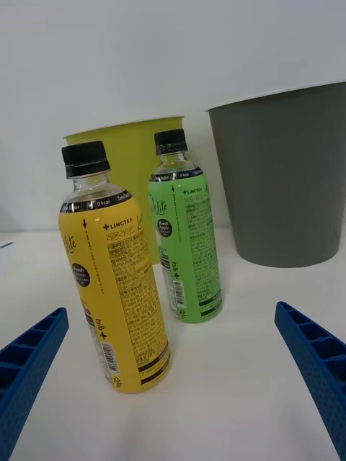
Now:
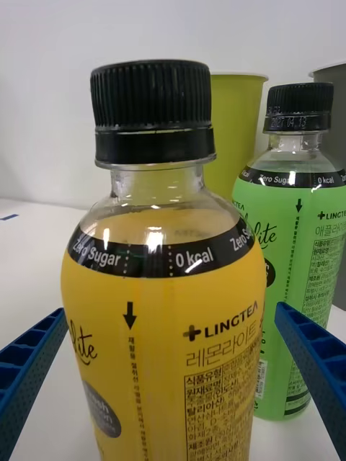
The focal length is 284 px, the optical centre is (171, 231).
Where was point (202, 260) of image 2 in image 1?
[106, 203]
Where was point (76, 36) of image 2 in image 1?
[48, 96]
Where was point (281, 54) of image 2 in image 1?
[196, 96]
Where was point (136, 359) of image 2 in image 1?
[89, 240]
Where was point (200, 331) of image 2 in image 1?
[108, 226]
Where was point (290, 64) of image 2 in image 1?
[203, 102]
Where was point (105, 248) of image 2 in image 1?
[73, 205]
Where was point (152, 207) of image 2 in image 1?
[89, 189]
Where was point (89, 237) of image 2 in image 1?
[67, 204]
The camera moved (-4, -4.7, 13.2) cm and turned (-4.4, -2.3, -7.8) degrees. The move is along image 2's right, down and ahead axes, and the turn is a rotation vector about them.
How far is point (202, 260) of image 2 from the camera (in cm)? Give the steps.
In image 1: (106, 203)
Lens distortion: small
Without the rotation = (106, 203) rotated by (4.4, 2.3, 7.8) degrees = (123, 173)
Parallax in y = 173 - 260 = -87 px
Pixels from centre = 173 - 231 = -58 px
Depth = (focal length * move down - pixels from centre * move ahead) / parallax = (284 * (-4.7) - (-58) * 13.2) / (-87) = (-1334.8 - (-765.6)) / (-87) = -569.2 / (-87) = 6.5 cm
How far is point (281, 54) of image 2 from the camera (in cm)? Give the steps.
In image 1: (196, 96)
Lens distortion: small
Without the rotation = (196, 96) rotated by (4.4, 2.3, 7.8) degrees = (229, 73)
Parallax in x = 229 - 281 = -52 px
Pixels from centre = 229 - 171 = 58 px
Depth = (focal length * move right - pixels from centre * move ahead) / parallax = (284 * (-4) - 58 * 13.2) / (-52) = (-1136 - 765.6) / (-52) = -1901.6 / (-52) = 36.6 cm
